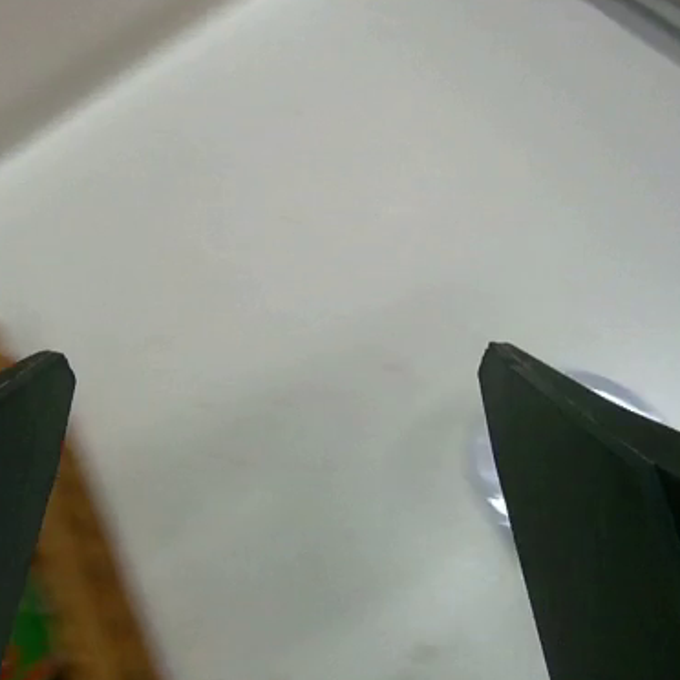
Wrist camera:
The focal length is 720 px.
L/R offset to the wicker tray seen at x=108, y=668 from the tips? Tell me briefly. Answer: 7.0 centimetres left.
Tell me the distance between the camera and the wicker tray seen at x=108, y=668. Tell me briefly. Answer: Roughly 28.4 centimetres.
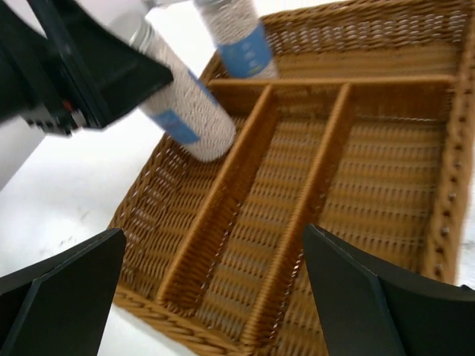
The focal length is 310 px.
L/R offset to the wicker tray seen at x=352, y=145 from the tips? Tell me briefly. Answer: 13.9 centimetres right.
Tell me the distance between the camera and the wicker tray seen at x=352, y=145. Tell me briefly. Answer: Roughly 31.7 centimetres.
